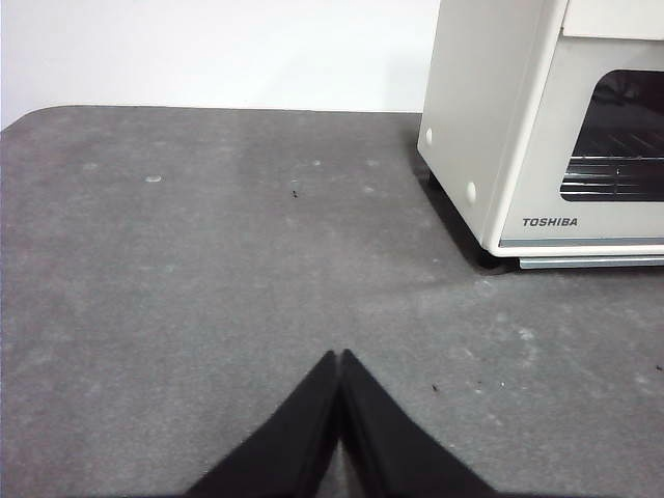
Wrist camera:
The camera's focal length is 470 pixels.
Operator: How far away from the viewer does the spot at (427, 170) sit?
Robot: 54cm
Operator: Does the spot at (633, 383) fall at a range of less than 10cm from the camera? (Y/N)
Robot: N
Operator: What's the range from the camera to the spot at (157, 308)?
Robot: 32cm
